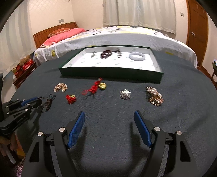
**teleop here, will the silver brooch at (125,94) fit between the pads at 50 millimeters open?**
yes

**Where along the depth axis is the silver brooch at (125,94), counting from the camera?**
approximately 6.6 inches

